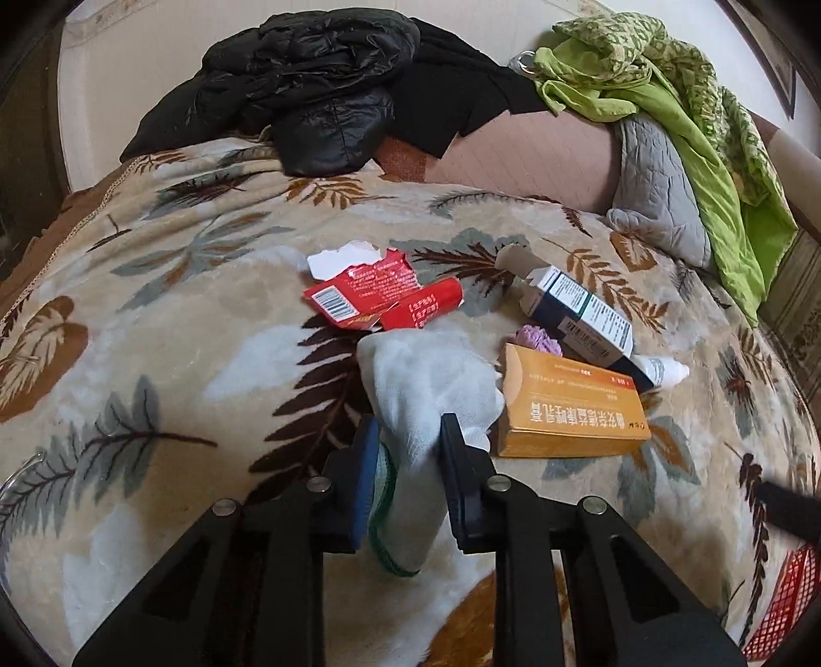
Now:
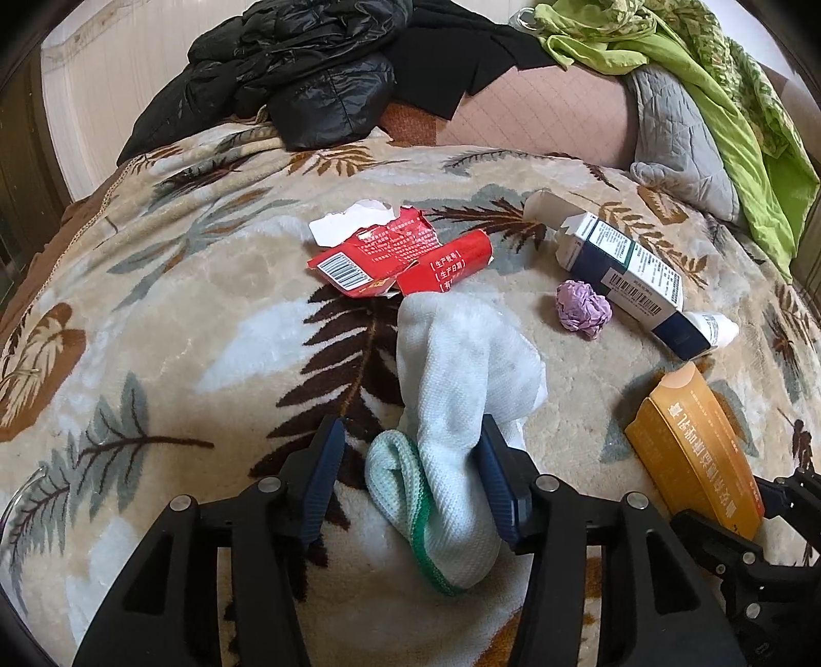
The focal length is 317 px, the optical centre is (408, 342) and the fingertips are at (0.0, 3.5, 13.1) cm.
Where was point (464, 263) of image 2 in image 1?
[438, 306]
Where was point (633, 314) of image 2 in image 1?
[585, 356]
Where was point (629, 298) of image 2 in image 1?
[581, 343]
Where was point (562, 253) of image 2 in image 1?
[525, 300]
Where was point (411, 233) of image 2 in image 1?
[394, 273]
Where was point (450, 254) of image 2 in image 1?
[426, 298]
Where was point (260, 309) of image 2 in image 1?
[260, 330]
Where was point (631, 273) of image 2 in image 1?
[584, 322]
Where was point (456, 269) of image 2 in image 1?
[431, 311]
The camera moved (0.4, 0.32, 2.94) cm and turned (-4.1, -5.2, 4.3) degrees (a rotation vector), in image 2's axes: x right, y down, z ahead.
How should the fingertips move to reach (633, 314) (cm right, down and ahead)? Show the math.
Same point in image 1: (585, 356)
Lens distortion: too large to triangulate
Estimated depth ≈ 16.0 cm
Right of the camera ≈ 14.0 cm
Down from the camera ≈ -1.7 cm
Offset = (right, down, depth) - fingertips = (14.0, -1.7, 16.0) - (0.0, 3.5, 13.1) = (14.0, -5.2, 2.9) cm
Is that point where the fingertips would close? no
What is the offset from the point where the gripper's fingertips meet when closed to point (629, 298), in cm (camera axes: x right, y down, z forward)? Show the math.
Same point in image 1: (581, 343)
Lens distortion: too large to triangulate
Estimated depth ≈ 15.4 cm
Right of the camera ≈ 13.1 cm
Down from the camera ≈ -2.6 cm
Offset = (right, down, depth) - fingertips = (13.1, -2.6, 15.4) - (0.0, 3.5, 13.1) = (13.1, -6.1, 2.3) cm
Is that point where the fingertips would close? no
